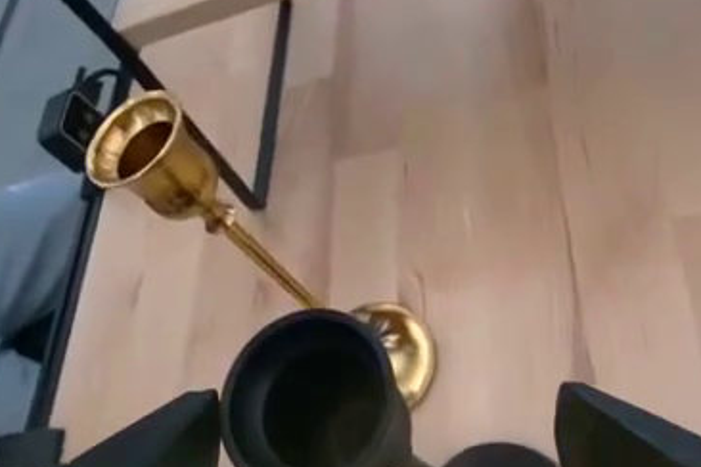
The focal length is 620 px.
how to center the jaws on the brass holder at (154, 152)? left or right, up or down, how much
(Unit: meters)
Left by 0.064 meters / up by 0.034 meters

Could you estimate how far the brass holder at (154, 152) is from the camera? (Unit: meters)
About 0.180 meters

What depth would a depth sensor at the camera report for the black holder at (313, 404)? (Unit: meters)
About 0.127 meters

Does reaching the black holder at (313, 404) mean moving the hand left or right?
Left

